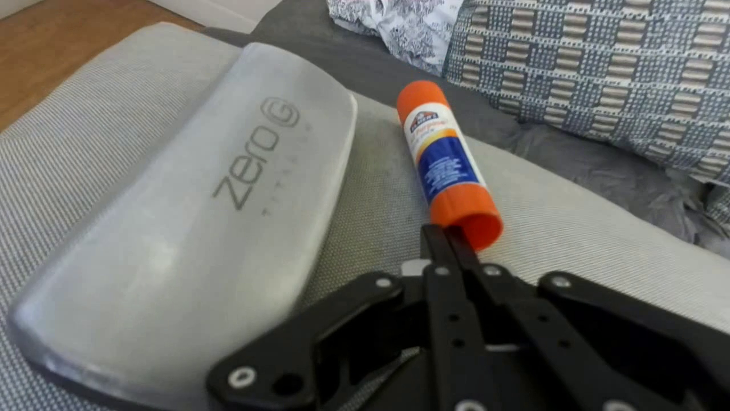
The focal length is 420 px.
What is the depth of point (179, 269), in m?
0.11
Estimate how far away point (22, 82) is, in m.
1.20
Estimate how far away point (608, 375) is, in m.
0.08
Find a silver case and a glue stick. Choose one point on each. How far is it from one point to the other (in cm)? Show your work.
Silver case: pixel (199, 229), depth ~ 11.6 cm
Glue stick: pixel (445, 159), depth ~ 18.3 cm
Difference across the image ~ 8.5 cm
Depth difference = 18.3 - 11.6 = 6.7 cm
Total distance = sqrt(difference across the image**2 + depth difference**2) = sqrt(8.5**2 + 6.7**2) = 10.8 cm
